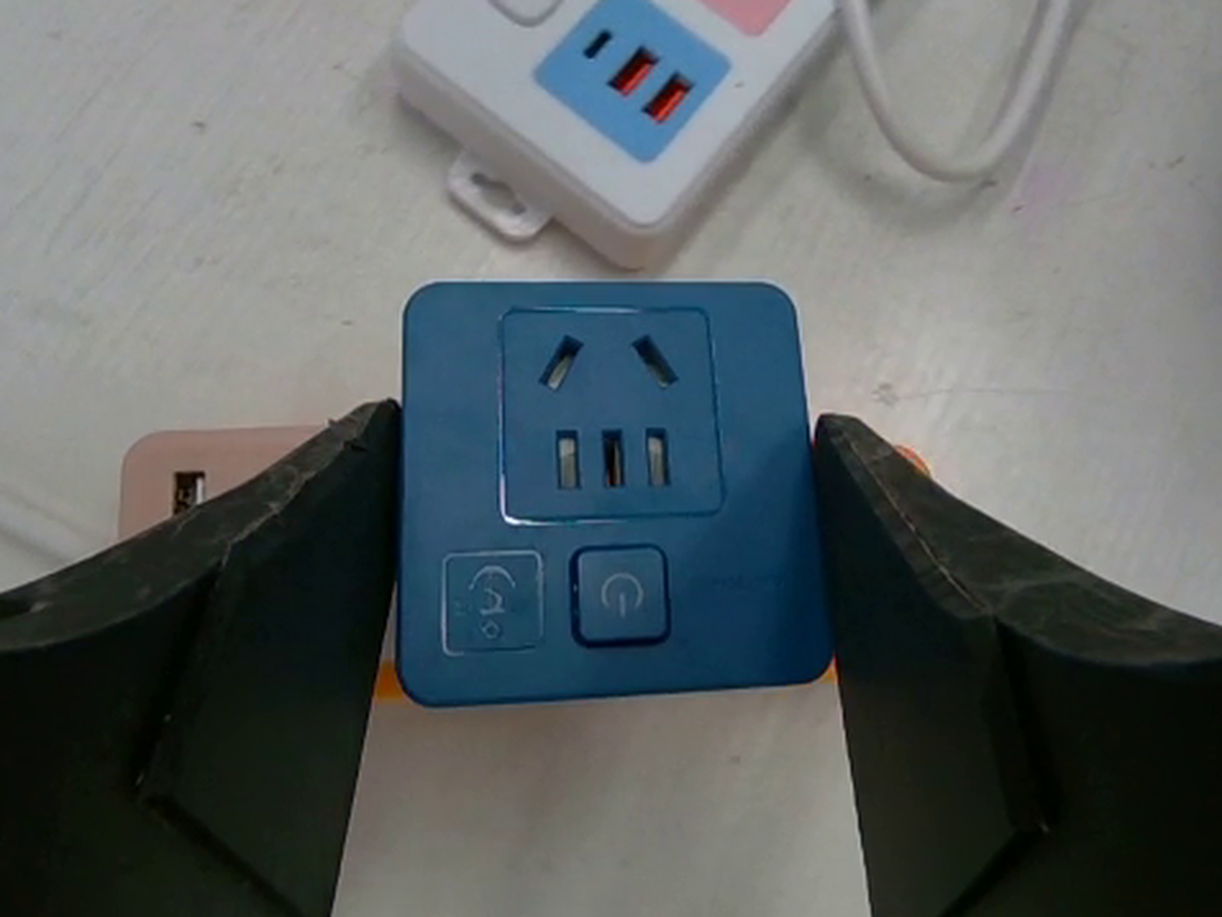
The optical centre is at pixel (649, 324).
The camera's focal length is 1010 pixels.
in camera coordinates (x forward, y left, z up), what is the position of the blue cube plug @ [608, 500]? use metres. (0.140, 0.006, -0.024)
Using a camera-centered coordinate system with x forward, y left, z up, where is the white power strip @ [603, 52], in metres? (0.230, 0.011, 0.062)
